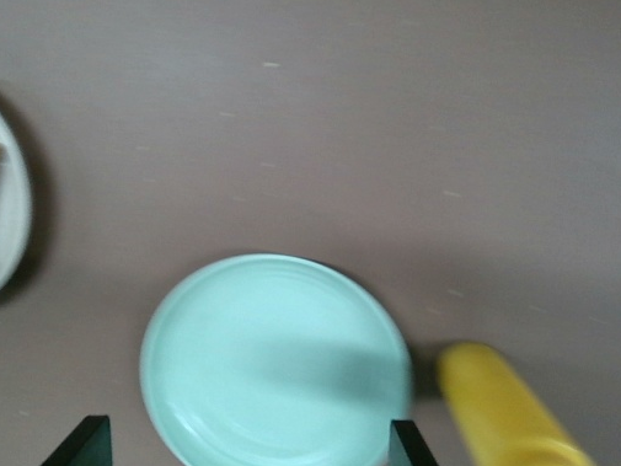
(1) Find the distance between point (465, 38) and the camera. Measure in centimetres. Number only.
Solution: 32.9
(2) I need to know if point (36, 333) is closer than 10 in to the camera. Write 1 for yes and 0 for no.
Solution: 0
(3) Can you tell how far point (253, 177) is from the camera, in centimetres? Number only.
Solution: 35.2
